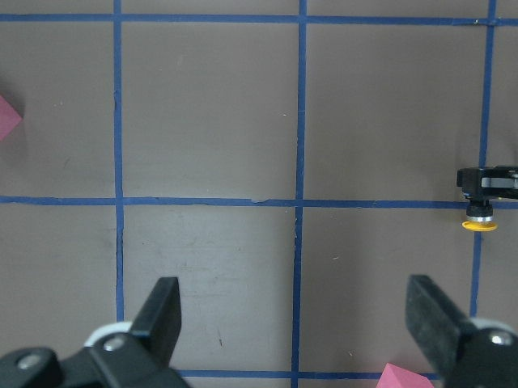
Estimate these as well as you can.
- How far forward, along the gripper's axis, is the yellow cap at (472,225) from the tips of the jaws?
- 12.6 in
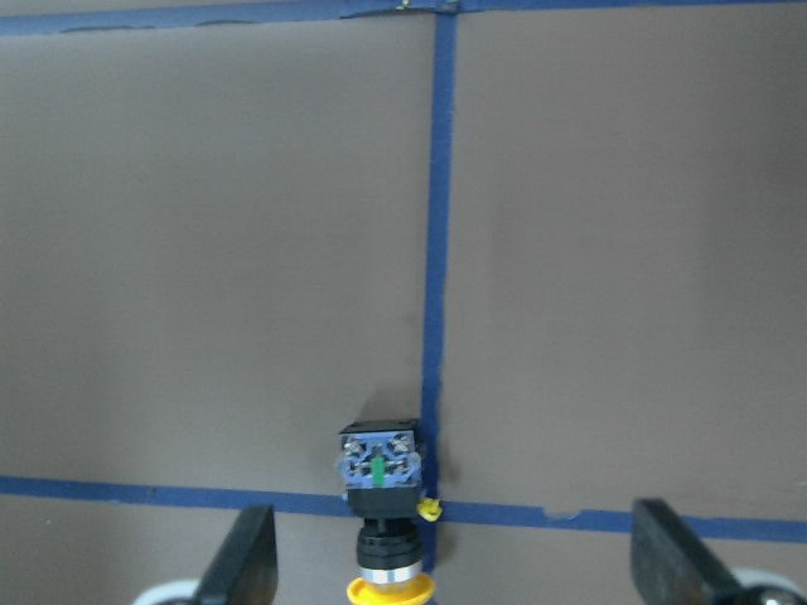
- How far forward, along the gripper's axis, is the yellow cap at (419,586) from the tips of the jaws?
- 3.4 in
